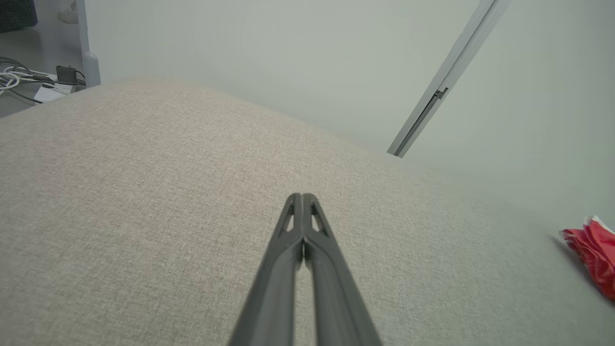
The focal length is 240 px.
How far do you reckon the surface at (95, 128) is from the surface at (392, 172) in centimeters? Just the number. 39.6
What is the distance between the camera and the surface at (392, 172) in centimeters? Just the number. 38.8
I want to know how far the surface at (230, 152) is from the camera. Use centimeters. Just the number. 28.2
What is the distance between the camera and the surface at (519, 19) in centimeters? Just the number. 57.0
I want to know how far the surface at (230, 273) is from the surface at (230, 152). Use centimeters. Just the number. 15.1
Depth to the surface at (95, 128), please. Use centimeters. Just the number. 24.7
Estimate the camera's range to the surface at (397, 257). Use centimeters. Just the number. 23.4
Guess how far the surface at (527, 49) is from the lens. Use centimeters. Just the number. 59.9
